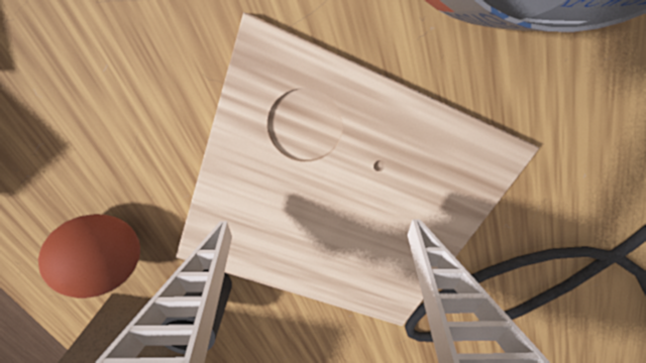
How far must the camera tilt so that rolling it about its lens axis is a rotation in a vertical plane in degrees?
Around 64°
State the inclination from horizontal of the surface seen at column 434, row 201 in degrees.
Around 0°
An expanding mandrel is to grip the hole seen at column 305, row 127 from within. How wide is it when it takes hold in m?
Around 0.036 m
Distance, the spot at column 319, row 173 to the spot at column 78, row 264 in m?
Around 0.120 m
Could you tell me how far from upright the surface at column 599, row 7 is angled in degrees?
Around 1°
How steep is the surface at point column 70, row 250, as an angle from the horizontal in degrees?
Around 47°
